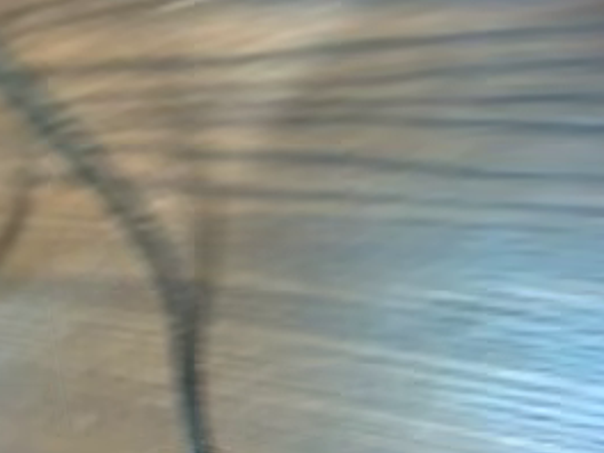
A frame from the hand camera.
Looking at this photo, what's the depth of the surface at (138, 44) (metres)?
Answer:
Around 0.172 m
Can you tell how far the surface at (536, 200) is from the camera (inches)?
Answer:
Around 6.1 in
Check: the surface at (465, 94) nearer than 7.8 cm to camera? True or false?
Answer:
False
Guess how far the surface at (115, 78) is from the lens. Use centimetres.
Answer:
Around 17.9 cm
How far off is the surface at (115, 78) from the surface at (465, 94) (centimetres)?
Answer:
Around 8.3 cm
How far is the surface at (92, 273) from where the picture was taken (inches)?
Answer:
Around 8.5 in
